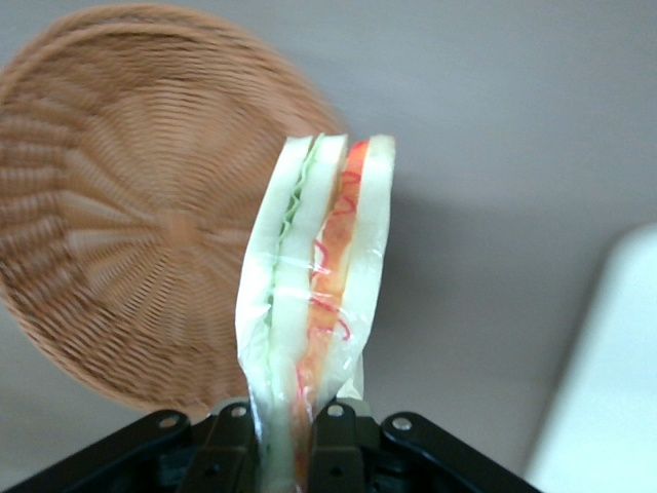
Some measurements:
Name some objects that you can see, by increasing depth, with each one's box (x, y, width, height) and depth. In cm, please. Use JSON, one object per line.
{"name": "brown wicker basket", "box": [0, 5, 341, 412], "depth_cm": 30.3}
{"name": "white plastic object", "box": [527, 225, 130, 268], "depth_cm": 33.3}

